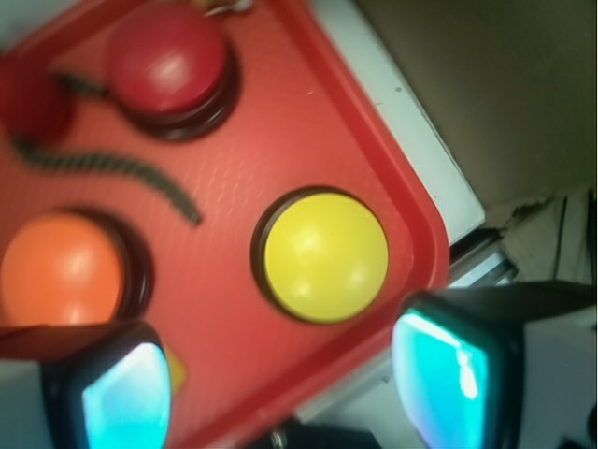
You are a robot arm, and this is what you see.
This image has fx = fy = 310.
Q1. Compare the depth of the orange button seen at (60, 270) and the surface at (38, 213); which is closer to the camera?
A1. The orange button seen at (60, 270)

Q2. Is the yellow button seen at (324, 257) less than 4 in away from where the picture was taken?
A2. No

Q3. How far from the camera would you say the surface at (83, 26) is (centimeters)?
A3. Approx. 20.0 cm

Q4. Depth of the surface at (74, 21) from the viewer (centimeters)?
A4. Approx. 19.5 cm

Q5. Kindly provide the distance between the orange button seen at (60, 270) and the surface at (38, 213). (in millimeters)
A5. Approx. 63 mm

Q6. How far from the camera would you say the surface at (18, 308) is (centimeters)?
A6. Approx. 15.9 cm

